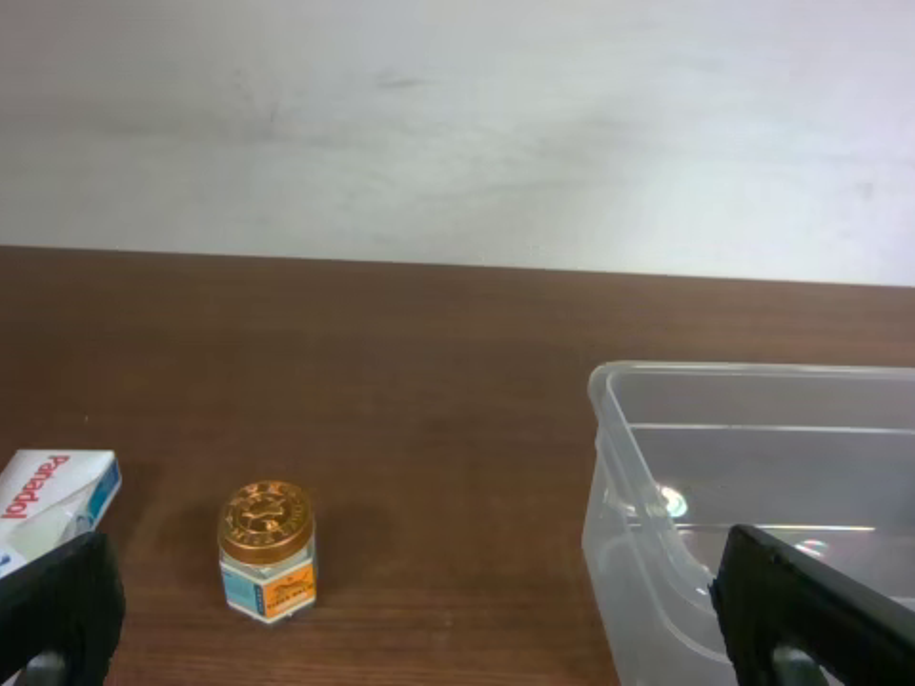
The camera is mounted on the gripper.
[request] Pulling the box @ (44, 505) to centre it in the picture: is the leading edge its left or right side?
[reply] Right.
[request] Bucketing x into two bins where bin 0 is the right half, which does the jar fall in, column 1 or column 0?
[reply] Column 1.
